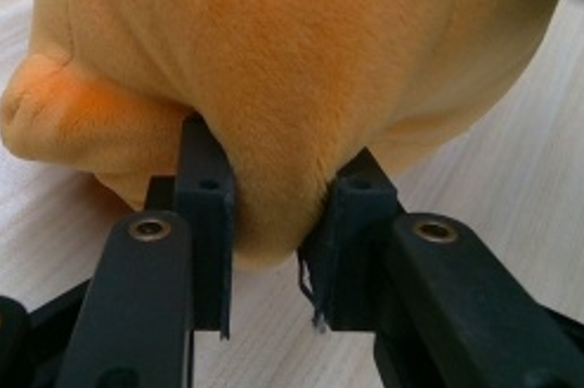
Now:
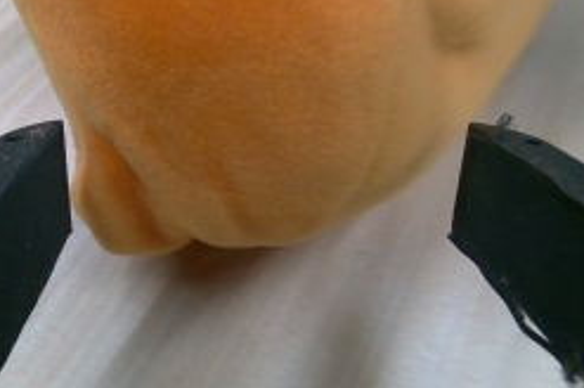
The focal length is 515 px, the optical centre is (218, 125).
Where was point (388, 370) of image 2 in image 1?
[283, 383]
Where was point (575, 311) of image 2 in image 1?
on the gripper
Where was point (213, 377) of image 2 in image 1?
hidden
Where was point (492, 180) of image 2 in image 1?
on the gripper
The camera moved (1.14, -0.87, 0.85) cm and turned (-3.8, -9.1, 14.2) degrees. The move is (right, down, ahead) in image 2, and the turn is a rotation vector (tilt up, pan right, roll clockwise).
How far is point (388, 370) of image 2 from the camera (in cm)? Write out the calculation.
Match in image 1: (283, 383)
Lens distortion: small
Without the rotation = (283, 383) rotated by (3.8, 9.1, -14.2) degrees = (423, 318)
Shift in y = 318 - 370 = -52 px
Pixels from centre = 318 - 125 = 193 px
Depth = (focal length × move down - pixels from centre × move ahead) / shift = (515 × (-0.87) - 193 × 0.85) / (-52) = (-448.05 - 164.05) / (-52) = -612.1 / (-52) = 11.8 cm
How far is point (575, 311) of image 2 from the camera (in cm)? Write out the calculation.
Match in image 1: it moves with the camera, so can't triangulate
Depth by eye ≈ 6.7 cm
